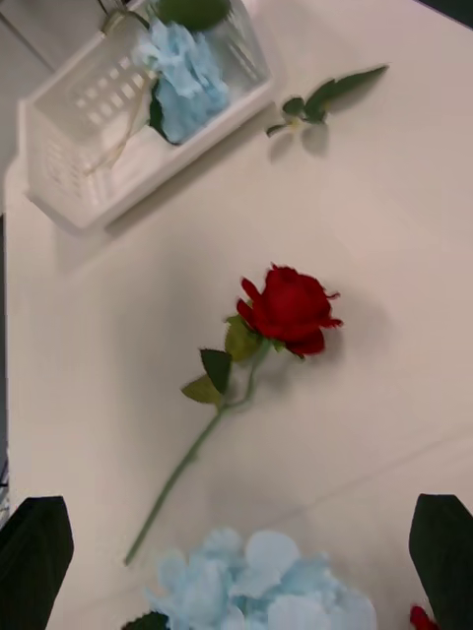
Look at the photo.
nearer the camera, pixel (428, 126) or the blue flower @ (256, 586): The blue flower @ (256, 586).
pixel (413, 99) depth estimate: 406 mm.
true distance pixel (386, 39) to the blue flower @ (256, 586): 571 mm.
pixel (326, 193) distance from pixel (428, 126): 116 mm.
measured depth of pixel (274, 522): 313 mm.
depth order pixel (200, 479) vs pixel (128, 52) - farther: Pixel (128, 52).
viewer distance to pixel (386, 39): 458 mm.
